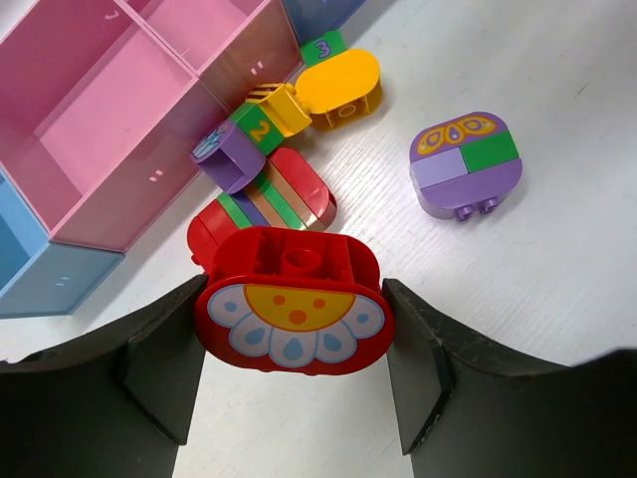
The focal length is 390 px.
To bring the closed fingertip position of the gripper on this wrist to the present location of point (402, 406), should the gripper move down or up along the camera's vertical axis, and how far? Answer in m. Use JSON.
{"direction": "down", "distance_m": 0.031}

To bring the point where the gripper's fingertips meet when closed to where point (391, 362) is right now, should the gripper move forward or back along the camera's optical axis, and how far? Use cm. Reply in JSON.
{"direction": "back", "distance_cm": 1.9}

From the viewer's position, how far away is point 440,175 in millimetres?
251

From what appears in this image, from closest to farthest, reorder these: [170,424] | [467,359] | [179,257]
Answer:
[467,359], [170,424], [179,257]

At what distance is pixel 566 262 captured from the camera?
0.837 ft

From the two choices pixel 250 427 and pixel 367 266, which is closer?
pixel 367 266

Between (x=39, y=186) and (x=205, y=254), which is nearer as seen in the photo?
(x=205, y=254)

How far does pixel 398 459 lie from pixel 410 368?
0.20m

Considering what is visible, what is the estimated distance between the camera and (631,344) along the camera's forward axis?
240 millimetres

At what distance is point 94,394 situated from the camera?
6.8 centimetres

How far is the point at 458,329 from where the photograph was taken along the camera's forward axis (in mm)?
94

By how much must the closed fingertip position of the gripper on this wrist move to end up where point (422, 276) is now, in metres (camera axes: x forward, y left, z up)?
(0.126, -0.084, -0.007)

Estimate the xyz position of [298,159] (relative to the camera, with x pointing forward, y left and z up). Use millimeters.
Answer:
(276, 9, 58)

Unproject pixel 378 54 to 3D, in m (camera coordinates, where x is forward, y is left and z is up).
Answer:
(0.308, -0.054, 0.150)

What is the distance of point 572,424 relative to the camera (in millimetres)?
45

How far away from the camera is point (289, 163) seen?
27.7 centimetres

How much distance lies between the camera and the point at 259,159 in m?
0.27

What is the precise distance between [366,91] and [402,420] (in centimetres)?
22.5

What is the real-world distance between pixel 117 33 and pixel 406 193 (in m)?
0.31

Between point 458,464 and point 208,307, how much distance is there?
77 mm

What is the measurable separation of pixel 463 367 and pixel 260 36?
26.5 centimetres

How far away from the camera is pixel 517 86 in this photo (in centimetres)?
27.9

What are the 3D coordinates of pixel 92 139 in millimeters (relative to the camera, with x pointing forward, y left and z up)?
(357, 202, 95)

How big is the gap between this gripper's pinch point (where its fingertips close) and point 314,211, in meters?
0.12

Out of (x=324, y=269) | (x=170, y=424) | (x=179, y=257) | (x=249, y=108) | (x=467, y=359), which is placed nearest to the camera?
(x=467, y=359)

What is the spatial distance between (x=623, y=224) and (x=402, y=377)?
229mm

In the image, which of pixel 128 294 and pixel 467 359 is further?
pixel 128 294
